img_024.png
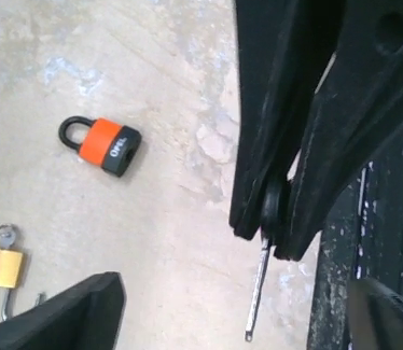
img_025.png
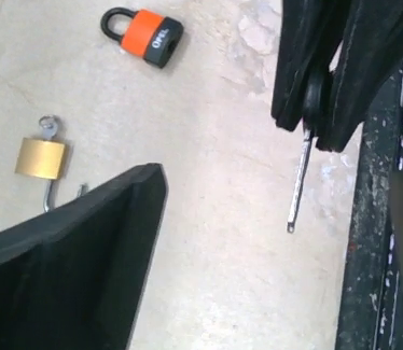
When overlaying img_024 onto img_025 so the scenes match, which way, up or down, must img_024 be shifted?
up
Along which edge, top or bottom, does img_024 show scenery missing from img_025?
top
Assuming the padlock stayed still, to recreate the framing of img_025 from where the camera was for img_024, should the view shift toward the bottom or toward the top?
toward the bottom
